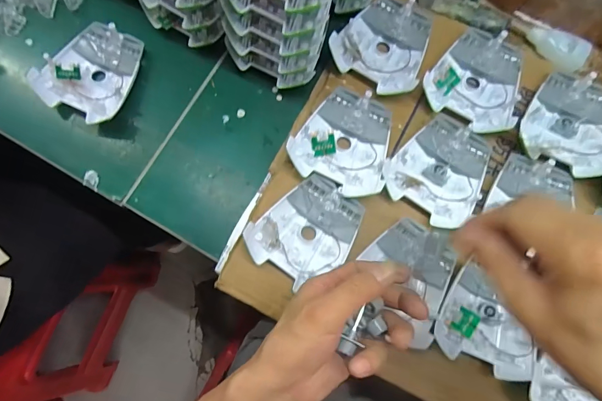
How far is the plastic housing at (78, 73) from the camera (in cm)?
41.7
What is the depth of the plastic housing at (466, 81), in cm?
40.9
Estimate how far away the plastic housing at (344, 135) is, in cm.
39.3
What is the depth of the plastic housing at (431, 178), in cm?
39.1
